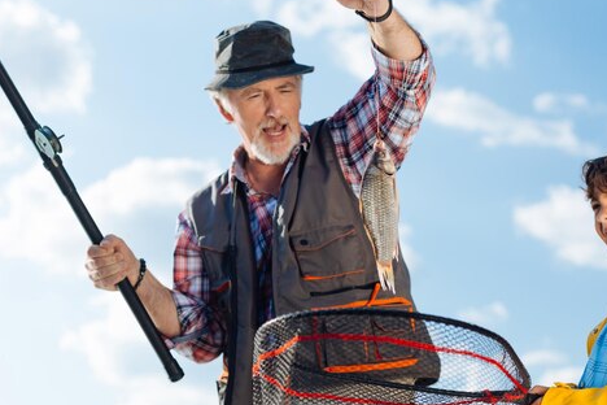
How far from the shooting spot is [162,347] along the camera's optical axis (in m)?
3.91

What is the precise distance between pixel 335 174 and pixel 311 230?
0.74ft

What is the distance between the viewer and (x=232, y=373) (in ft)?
12.7

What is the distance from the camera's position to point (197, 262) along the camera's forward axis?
4.23 meters

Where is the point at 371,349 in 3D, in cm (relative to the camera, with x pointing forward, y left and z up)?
(336, -21, -45)

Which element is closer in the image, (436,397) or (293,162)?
(436,397)

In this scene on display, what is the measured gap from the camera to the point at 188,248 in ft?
13.9

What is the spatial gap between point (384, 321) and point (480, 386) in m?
0.37

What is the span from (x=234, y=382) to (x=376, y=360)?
2.26 feet

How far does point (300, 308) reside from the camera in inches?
146

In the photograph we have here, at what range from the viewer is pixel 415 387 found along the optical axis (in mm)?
2991

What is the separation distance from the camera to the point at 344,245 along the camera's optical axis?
3.76m

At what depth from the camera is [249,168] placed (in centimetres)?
411

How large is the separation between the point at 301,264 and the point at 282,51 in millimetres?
850

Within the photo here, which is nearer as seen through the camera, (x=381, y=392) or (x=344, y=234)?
(x=381, y=392)

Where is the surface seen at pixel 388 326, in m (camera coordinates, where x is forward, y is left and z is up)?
(3.29, -0.26, -0.37)

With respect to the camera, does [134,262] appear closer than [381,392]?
No

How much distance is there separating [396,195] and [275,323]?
0.82 meters

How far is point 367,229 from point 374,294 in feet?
0.75

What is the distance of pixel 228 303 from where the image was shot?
401 cm

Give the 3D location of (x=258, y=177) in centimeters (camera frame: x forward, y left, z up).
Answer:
(408, 17, 9)
